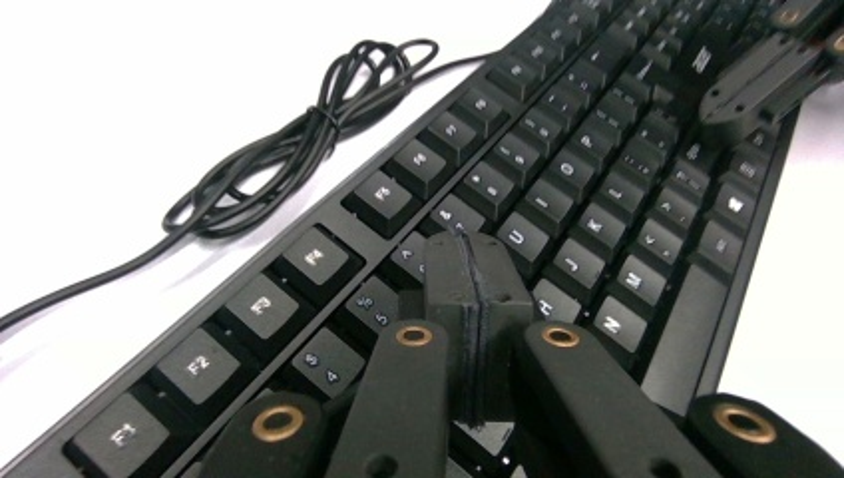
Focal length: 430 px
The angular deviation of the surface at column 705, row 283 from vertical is 84°.
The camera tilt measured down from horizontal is 58°.
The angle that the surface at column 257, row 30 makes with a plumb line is 90°.
